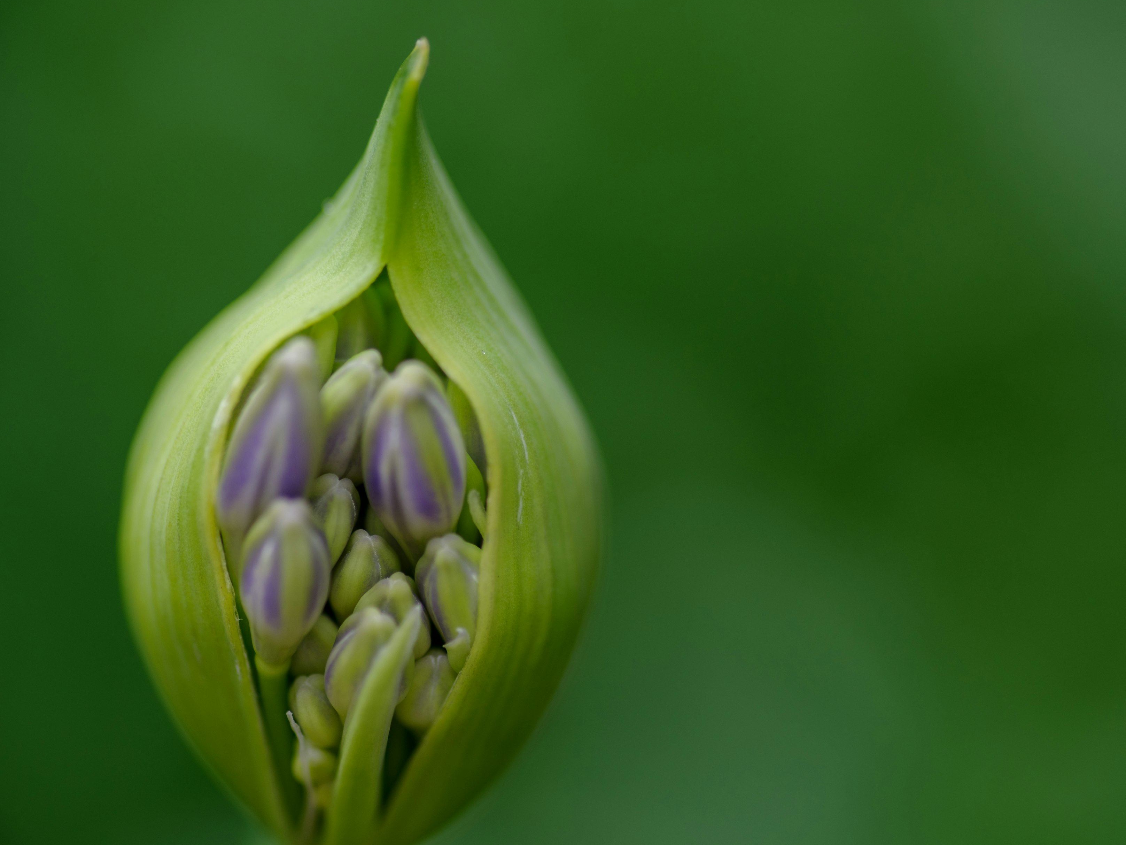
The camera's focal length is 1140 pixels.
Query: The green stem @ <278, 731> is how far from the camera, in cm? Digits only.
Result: 7.6
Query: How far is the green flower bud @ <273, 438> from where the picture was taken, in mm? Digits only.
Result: 68
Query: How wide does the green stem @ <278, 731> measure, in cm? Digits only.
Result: 0.2
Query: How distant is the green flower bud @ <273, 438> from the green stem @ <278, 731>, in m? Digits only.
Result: 0.021
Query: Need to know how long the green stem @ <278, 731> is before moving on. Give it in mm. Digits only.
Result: 10
